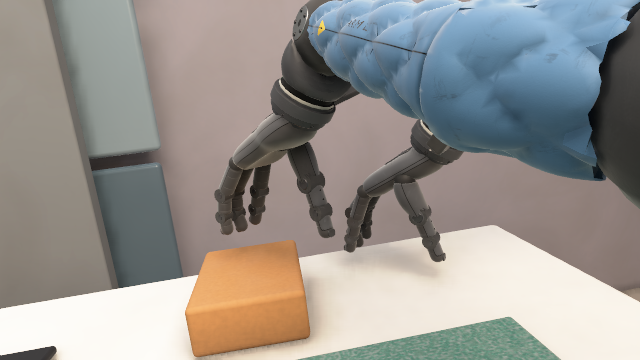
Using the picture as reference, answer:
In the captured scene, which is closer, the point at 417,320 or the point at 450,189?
the point at 417,320

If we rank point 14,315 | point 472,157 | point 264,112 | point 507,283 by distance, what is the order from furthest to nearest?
point 472,157, point 264,112, point 14,315, point 507,283

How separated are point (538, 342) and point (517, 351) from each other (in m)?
0.025

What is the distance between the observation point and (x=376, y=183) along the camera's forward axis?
527mm

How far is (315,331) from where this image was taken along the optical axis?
45.2cm

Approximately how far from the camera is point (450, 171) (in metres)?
1.599

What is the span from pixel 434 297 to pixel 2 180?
3.717 feet

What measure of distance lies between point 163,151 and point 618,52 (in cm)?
141.8

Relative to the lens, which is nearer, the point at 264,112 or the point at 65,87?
the point at 65,87

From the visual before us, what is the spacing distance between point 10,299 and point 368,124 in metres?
1.191

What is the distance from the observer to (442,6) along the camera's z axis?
8.98 inches

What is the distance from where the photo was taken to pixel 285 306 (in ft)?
1.398

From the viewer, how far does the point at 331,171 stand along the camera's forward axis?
1.524m

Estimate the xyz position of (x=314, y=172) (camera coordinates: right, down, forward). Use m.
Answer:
(-0.006, -0.008, 0.461)

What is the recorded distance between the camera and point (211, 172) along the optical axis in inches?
57.36

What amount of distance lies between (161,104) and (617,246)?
1877 millimetres

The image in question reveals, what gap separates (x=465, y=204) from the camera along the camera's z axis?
163.5 cm

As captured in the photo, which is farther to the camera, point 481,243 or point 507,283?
point 481,243

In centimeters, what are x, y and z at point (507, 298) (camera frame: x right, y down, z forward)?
(20.7, 13.1, 47.2)

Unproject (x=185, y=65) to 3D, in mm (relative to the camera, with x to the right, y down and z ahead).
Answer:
(-433, -369, 1377)

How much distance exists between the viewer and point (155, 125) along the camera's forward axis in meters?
1.236

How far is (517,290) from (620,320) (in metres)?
0.100

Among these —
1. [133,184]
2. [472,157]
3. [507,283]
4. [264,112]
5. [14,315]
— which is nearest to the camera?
[507,283]
